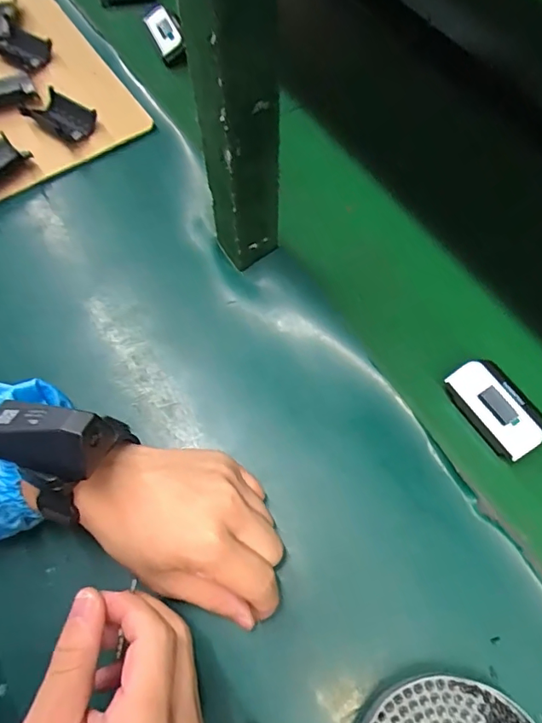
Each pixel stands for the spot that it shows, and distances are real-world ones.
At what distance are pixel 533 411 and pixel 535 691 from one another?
0.580ft

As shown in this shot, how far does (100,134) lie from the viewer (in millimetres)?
532

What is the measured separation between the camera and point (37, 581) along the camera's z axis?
342mm

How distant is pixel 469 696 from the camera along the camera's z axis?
29.4 centimetres

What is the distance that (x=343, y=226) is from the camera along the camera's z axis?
0.51 metres

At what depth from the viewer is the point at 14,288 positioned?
0.48 metres

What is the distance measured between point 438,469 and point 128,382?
24.6 centimetres

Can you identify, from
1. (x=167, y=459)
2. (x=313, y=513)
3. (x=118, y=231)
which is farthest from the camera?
(x=118, y=231)

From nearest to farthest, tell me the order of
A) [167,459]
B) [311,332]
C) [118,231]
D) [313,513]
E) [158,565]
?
[158,565] → [167,459] → [313,513] → [311,332] → [118,231]

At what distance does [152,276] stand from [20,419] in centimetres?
22.1

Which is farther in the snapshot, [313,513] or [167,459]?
[313,513]

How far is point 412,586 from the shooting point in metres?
0.34

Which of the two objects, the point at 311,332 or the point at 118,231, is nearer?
the point at 311,332

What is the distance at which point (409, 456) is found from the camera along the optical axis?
1.173 ft

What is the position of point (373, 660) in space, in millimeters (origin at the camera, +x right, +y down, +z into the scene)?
(66, 192, 322)

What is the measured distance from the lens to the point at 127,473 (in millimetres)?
304

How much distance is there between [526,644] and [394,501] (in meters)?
0.11

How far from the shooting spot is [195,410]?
1.286 feet

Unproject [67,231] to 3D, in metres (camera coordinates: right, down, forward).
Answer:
(-0.207, -0.132, 0.509)

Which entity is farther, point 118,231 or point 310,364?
point 118,231

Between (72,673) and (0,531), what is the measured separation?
12.6 cm

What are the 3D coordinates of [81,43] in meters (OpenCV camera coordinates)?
(-0.239, -0.401, 0.632)

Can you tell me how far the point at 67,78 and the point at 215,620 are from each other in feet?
2.08
